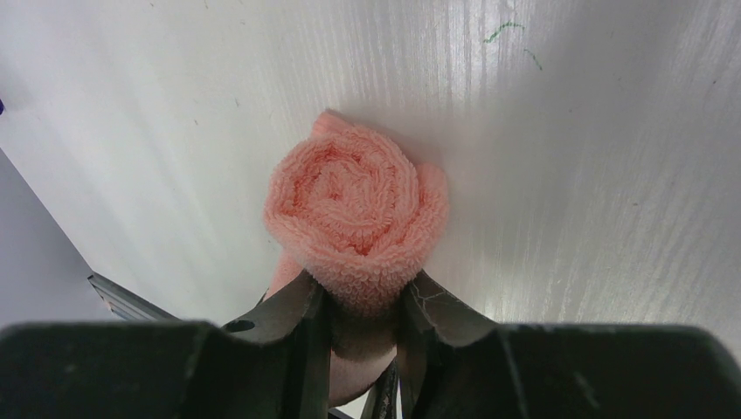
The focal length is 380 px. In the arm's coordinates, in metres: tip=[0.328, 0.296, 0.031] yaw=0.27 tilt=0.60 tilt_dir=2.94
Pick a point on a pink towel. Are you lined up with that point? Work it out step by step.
Pink towel: at (356, 214)
Spot straight below the gripper: (395, 219)
Offset right in the picture ≈ 0.002 m
Offset up in the picture ≈ 0.024 m
Picture right, in the arm's axes = (cos(yaw), sin(yaw)) = (cos(0.27), sin(0.27)) = (0.964, 0.267)
Picture up, in the arm's axes = (-sin(yaw), cos(yaw)) = (-0.267, 0.964)
Move = offset right × picture right + offset up × picture up = 0.002 × (0.964, 0.267) + 0.024 × (-0.267, 0.964) = (-0.004, 0.024) m
New position = tip + move = (0.328, 0.296) + (-0.004, 0.024) = (0.324, 0.320) m
Length of the move = √((-0.004)² + 0.024²) = 0.024 m
Lined up (within 0.02 m)? 0.024 ≥ 0.02, so no
